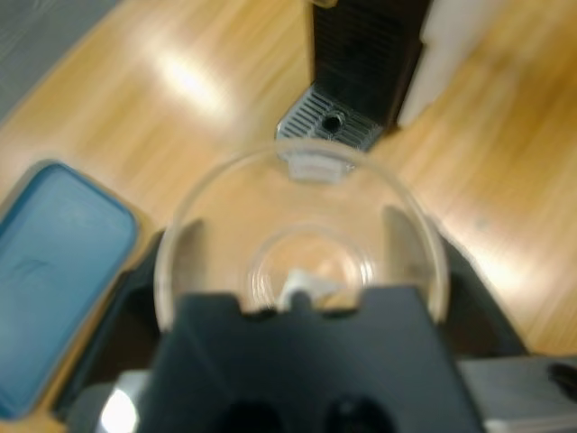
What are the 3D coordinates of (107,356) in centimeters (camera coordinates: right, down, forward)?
(-4.8, 3.1, 6.8)

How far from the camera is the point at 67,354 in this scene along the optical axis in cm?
25.5

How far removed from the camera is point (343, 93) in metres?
0.239

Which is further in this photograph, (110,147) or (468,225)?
(110,147)

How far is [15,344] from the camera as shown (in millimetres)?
265

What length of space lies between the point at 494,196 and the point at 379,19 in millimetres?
175

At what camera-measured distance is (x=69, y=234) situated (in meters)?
0.282

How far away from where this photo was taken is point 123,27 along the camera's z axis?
34.4 cm

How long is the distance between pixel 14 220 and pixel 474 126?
0.498m

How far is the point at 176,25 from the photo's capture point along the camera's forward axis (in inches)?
13.09

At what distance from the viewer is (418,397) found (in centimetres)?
4.0

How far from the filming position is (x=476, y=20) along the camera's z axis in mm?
195

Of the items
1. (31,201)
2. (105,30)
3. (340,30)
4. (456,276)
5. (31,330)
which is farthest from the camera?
(105,30)

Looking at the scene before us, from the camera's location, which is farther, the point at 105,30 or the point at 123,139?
the point at 105,30

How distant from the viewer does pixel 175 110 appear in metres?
0.302

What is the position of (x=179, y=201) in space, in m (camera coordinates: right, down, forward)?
(-0.118, -0.033, 0.275)

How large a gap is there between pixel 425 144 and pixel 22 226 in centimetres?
43.9

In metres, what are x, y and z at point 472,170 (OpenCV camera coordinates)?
(0.163, -0.058, 0.243)

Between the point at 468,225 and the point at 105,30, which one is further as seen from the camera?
the point at 105,30

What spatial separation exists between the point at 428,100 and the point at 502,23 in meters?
0.141

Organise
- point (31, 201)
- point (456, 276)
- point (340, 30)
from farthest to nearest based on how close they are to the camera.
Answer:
point (31, 201) → point (340, 30) → point (456, 276)

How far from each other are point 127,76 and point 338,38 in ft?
0.899

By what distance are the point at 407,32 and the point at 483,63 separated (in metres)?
0.175
